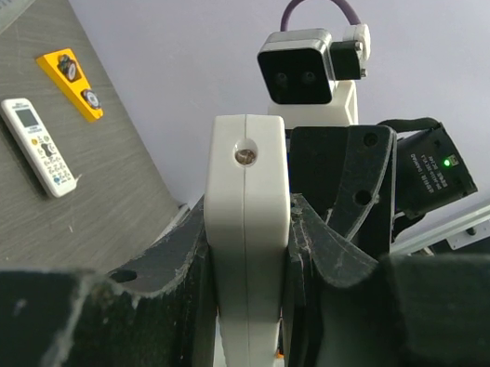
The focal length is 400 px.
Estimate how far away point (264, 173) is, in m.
0.098
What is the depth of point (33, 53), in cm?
60.8
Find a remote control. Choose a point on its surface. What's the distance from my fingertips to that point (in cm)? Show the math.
Where the fingertips would meet: pixel (254, 194), depth ~ 14.9 cm
Remote control: pixel (18, 111), depth ~ 48.1 cm
Forward = object depth - fingertip depth = 48.1 - 14.9 = 33.2 cm
Right of the fingertips ~ -29.2 cm
Down from the fingertips ~ -5.8 cm
Distance = sqrt(forward**2 + right**2 + down**2) = sqrt(33.2**2 + (-29.2)**2 + (-5.8)**2) = 44.6 cm
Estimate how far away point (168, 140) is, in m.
0.881
